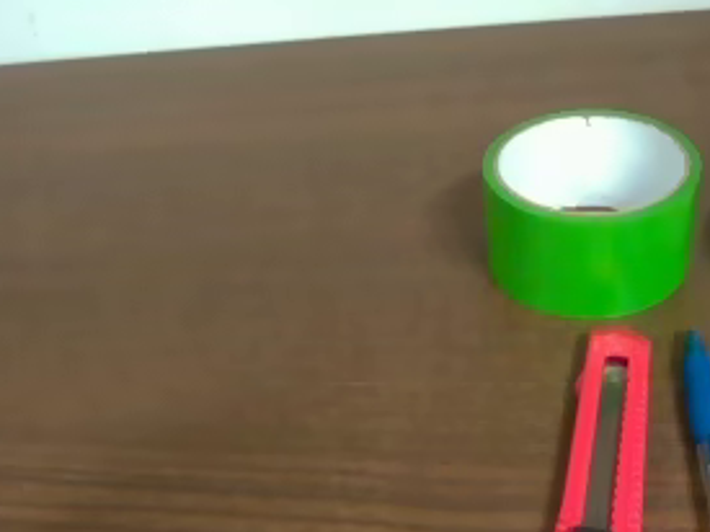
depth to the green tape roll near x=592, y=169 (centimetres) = 40
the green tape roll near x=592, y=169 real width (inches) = 3
